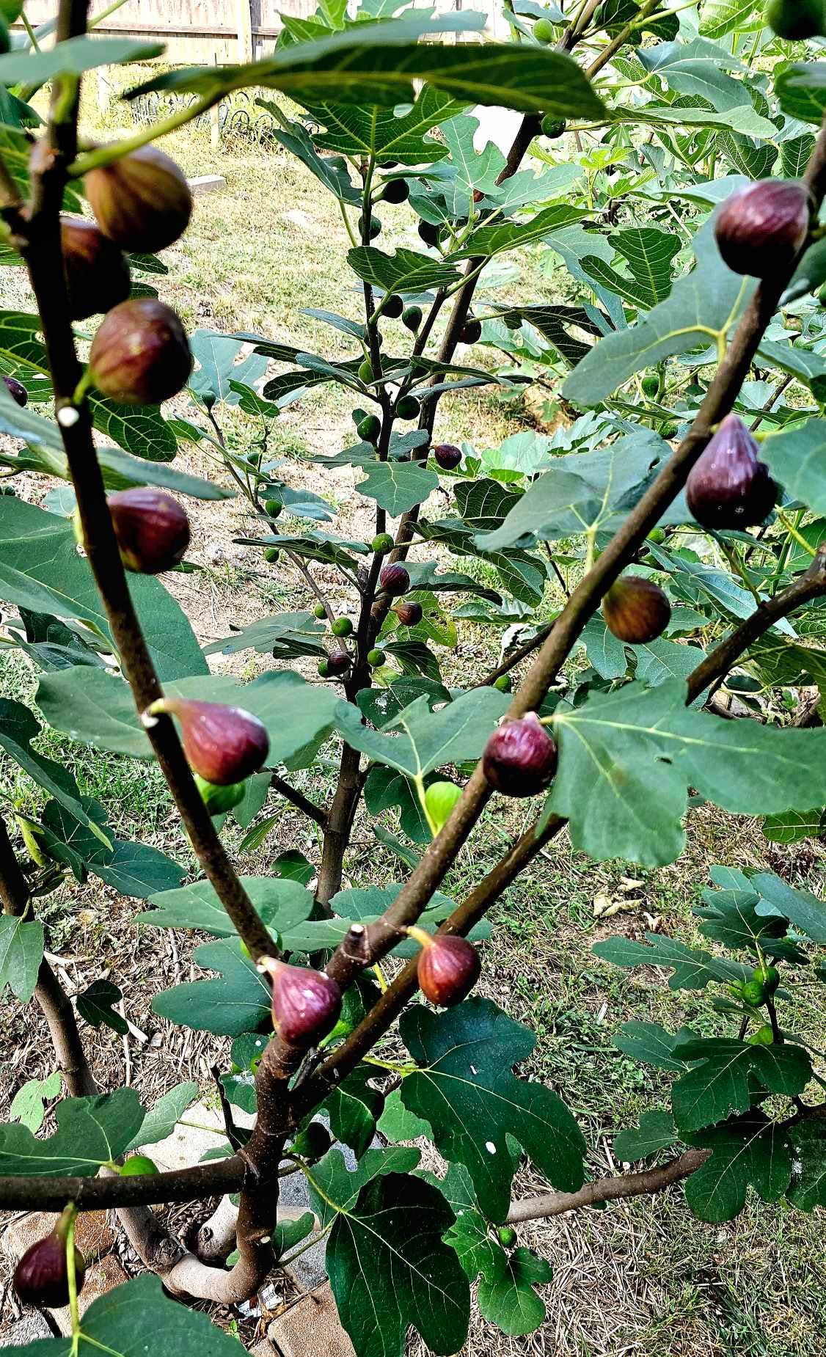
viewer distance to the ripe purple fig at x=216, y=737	55.4 centimeters
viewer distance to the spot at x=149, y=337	48.3 centimeters
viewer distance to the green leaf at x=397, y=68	42.2 centimeters
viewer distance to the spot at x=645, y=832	62.9 centimeters
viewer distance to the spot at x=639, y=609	70.7 centimeters
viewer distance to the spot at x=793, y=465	56.4 centimeters
